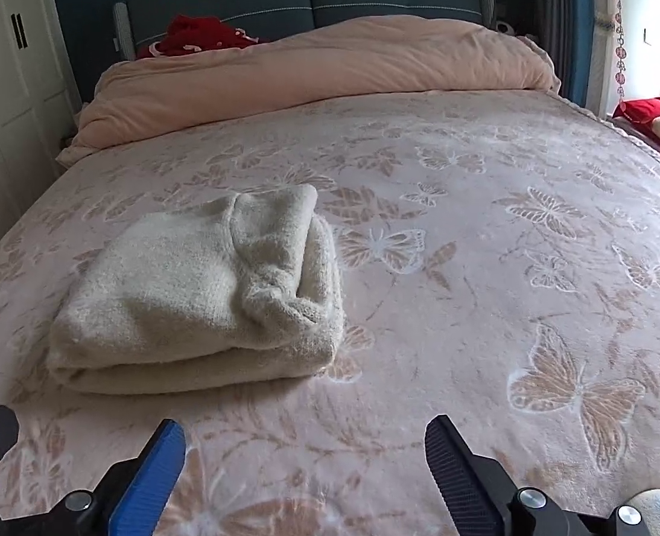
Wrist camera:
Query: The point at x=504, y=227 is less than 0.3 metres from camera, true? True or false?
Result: false
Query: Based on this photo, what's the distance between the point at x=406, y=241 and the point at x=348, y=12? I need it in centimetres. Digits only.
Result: 166
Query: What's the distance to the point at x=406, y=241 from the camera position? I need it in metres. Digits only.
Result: 0.41
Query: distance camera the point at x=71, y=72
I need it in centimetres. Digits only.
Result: 158
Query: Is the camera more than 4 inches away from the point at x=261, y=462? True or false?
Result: true
